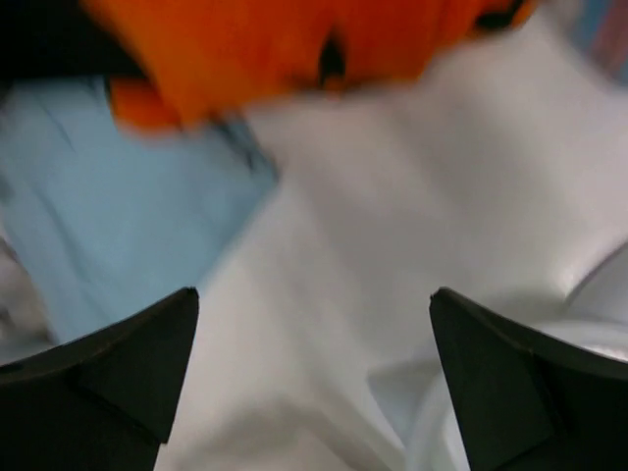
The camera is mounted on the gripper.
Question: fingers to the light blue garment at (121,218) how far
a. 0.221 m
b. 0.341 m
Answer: a. 0.221 m

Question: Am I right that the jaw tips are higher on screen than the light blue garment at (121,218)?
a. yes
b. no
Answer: b. no

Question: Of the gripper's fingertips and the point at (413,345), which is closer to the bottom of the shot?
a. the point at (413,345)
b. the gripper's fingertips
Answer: a. the point at (413,345)

